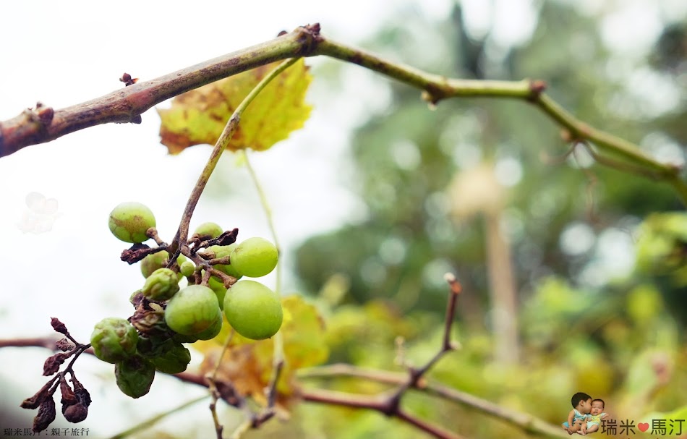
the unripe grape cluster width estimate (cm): 5.7
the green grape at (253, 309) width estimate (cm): 1.8
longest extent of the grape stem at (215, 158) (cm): 6.6
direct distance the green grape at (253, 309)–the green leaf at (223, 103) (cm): 11.1
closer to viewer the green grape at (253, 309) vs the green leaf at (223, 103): green grape
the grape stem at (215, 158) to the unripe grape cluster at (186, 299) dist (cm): 4.0
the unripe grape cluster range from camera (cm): 19.6
